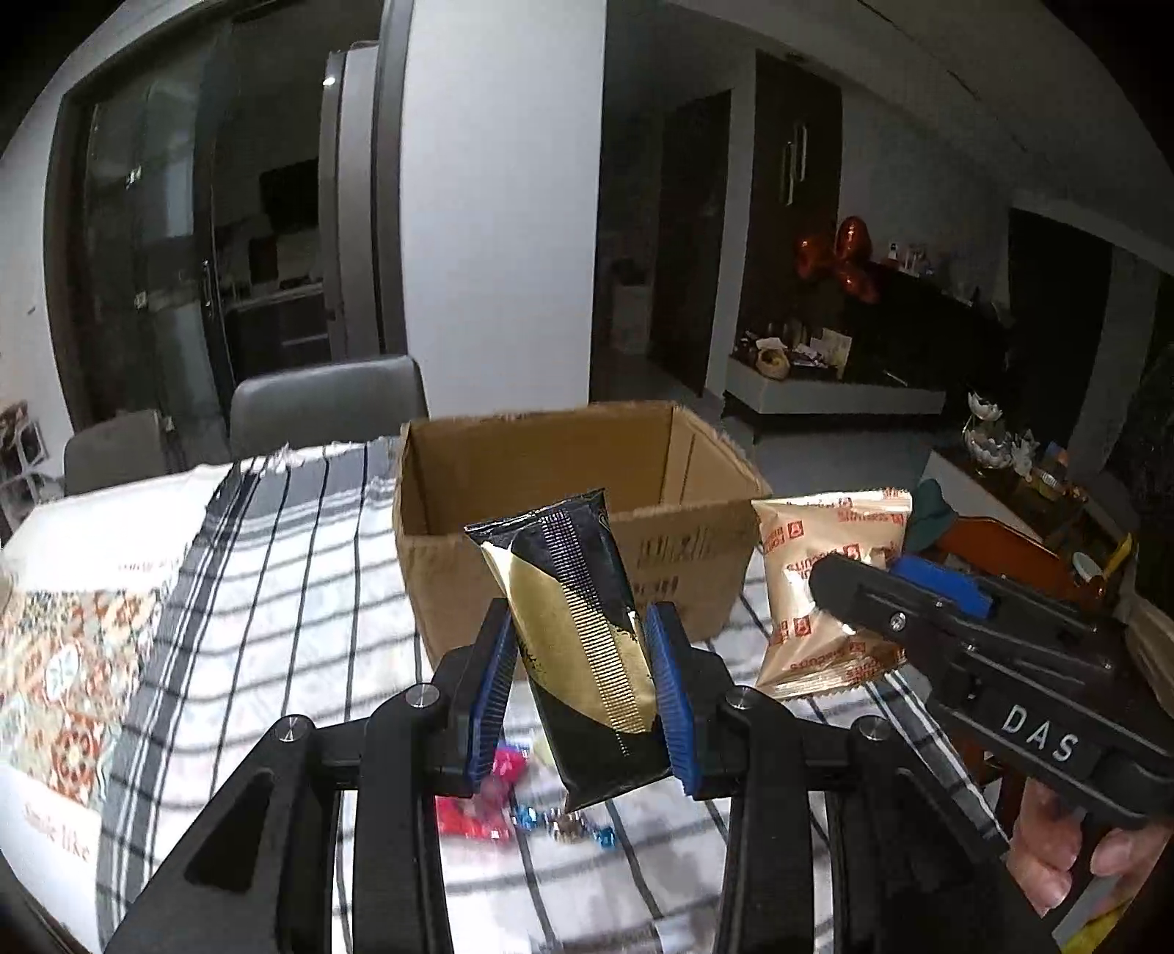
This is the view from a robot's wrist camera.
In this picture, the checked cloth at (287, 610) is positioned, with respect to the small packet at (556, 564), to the left.
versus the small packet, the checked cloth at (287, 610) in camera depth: farther
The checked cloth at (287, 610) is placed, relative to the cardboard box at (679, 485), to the left in this shot.
